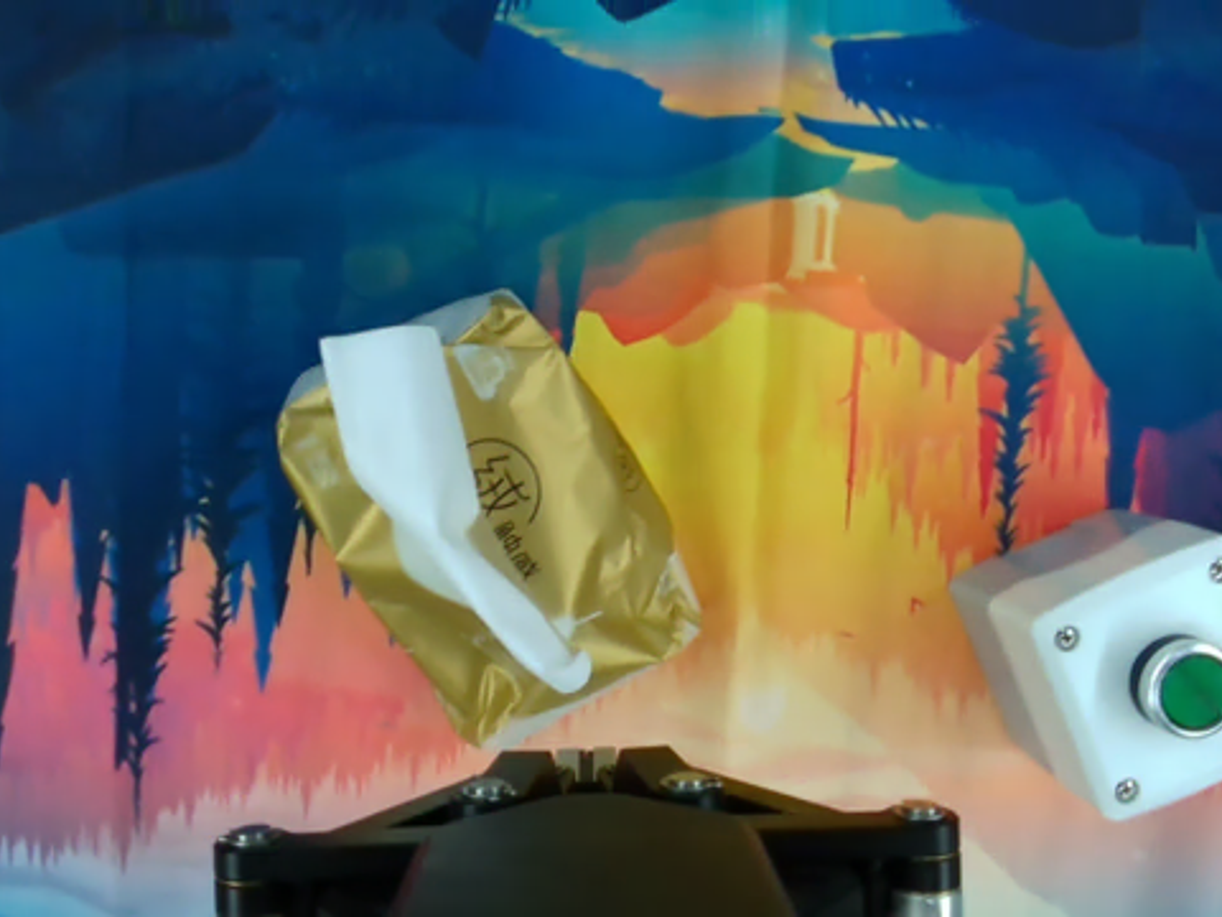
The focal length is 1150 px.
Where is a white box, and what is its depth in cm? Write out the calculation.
Pixel: (1131, 582)
Opposite edges: (1077, 523), (1188, 794)
Size in the image = sqrt((1188 - 1077)**2 + (794 - 523)**2) = 293 px
Actual size ~ 9.6 cm
Distance = focal length * actual size / size in the image = 1150 * 9.6 / 293 = 37.7 cm
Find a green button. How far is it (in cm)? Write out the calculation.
Pixel: (1200, 683)
Opposite edges: (1197, 655), (1197, 729)
Size in the image = 729 - 655 = 74 px
Actual size ~ 2.2 cm
Distance = focal length * actual size / size in the image = 1150 * 2.2 / 74 = 34.2 cm
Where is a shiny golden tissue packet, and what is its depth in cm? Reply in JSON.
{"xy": [571, 531], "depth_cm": 35.4}
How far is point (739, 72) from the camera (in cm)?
39.6
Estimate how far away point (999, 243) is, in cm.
40.9
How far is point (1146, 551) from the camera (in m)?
0.362
